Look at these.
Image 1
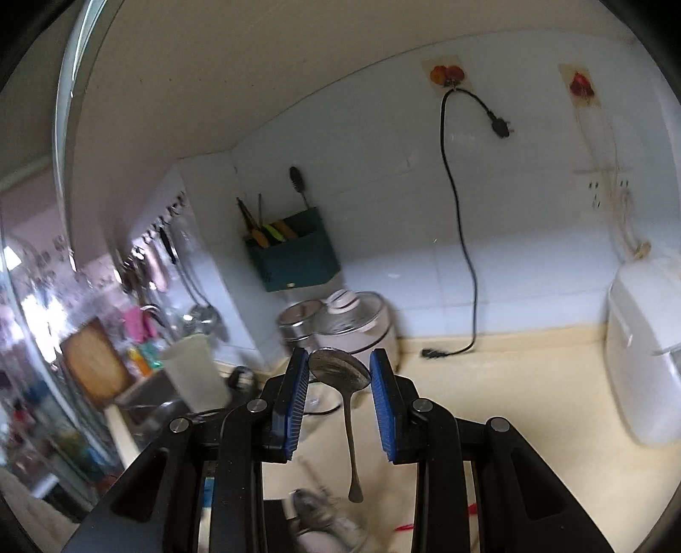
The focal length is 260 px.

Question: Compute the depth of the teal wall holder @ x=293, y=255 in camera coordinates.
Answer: 621 mm

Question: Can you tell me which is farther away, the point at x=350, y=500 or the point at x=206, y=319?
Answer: The point at x=206, y=319

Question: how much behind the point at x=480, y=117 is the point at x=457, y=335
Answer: 222 mm

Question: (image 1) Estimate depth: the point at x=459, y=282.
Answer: 530 mm

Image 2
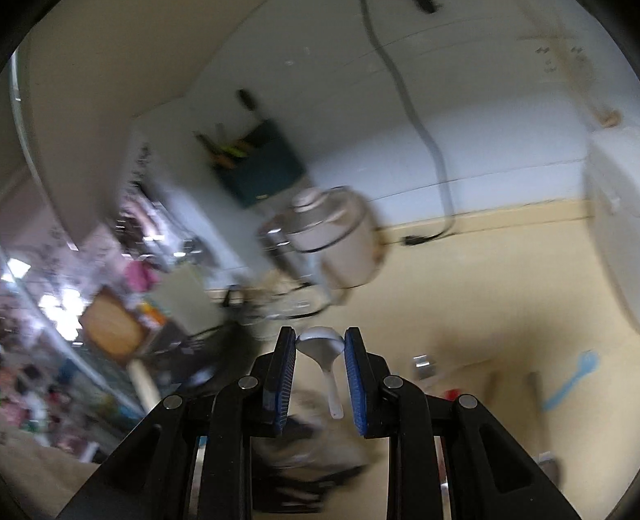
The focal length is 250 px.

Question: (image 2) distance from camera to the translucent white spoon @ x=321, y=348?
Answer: 120 mm

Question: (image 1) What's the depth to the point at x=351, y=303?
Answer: 556 mm

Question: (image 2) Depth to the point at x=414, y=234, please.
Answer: 573 mm

